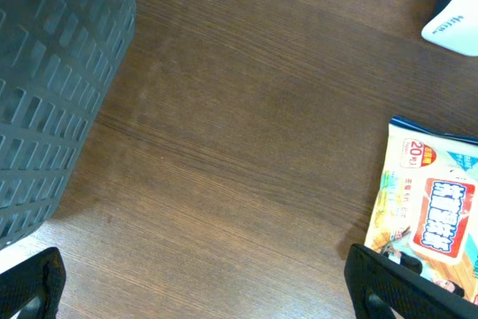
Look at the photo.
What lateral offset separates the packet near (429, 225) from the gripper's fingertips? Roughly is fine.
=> 28 cm to the right
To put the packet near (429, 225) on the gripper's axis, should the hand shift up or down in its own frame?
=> Down
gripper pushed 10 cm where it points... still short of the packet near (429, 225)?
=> Yes
